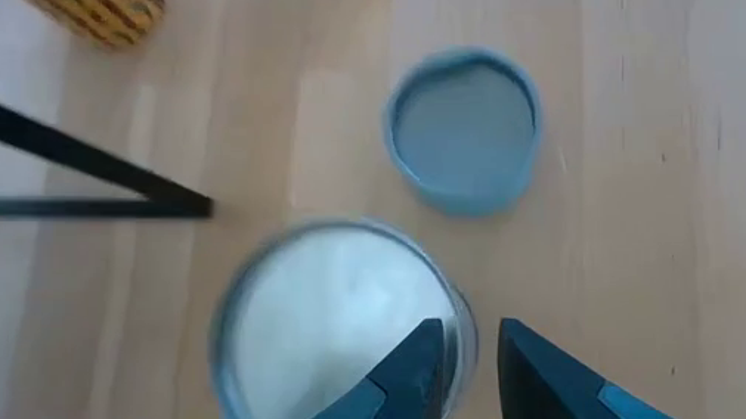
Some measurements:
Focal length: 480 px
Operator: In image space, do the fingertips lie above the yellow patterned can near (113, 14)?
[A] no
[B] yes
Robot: [A]
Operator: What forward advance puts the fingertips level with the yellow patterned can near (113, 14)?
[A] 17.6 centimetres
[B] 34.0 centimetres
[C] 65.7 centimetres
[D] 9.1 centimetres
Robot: [A]
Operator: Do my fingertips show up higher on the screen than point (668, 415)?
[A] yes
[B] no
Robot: [A]
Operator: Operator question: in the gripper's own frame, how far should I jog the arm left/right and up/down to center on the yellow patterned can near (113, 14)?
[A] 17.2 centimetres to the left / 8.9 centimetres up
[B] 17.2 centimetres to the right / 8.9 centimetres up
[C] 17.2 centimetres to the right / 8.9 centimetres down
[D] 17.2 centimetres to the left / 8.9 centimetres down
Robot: [A]
